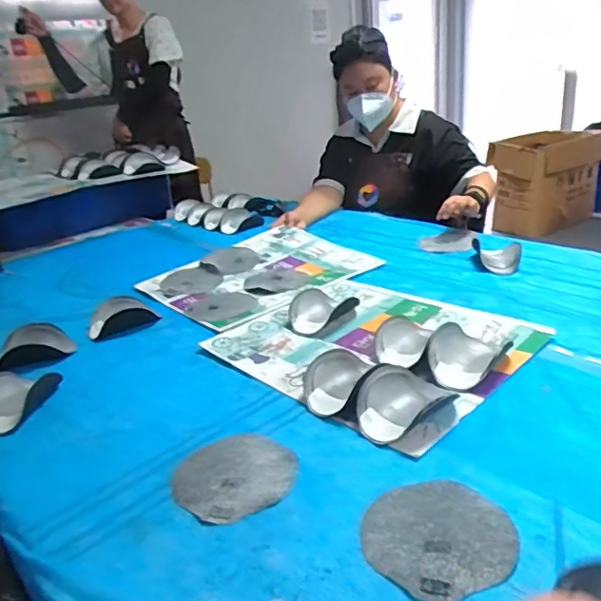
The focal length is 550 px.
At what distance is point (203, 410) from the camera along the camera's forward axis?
31.74 inches

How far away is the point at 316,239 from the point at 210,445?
2.729 feet

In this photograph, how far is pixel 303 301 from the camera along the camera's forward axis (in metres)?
1.03

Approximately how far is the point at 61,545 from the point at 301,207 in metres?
1.27

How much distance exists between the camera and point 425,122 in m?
1.64

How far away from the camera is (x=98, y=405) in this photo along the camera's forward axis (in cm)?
88.1

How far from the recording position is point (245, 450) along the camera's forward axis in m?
0.71

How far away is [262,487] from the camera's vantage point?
0.64 m

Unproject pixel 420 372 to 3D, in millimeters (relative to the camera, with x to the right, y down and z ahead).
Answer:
(178, 106, 814)

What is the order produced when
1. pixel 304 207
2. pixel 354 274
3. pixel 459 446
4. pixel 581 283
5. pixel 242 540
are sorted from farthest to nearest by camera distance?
1. pixel 304 207
2. pixel 354 274
3. pixel 581 283
4. pixel 459 446
5. pixel 242 540

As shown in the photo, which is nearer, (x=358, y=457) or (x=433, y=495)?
(x=433, y=495)

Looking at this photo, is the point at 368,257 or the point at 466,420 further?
the point at 368,257

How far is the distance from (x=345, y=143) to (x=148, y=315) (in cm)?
97.7

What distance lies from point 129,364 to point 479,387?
1.970 feet

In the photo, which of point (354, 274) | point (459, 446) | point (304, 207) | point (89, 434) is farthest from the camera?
point (304, 207)

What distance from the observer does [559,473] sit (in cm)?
61.1

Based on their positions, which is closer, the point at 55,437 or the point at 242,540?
the point at 242,540

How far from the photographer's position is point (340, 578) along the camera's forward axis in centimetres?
52.2

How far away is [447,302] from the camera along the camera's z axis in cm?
102.9

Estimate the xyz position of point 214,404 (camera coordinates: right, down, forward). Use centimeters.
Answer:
(-12.8, 15.5, 81.9)

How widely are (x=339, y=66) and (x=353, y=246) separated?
0.59m

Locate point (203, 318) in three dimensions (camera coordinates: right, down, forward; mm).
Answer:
(-200, 37, 1142)

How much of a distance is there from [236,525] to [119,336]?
1.965 ft
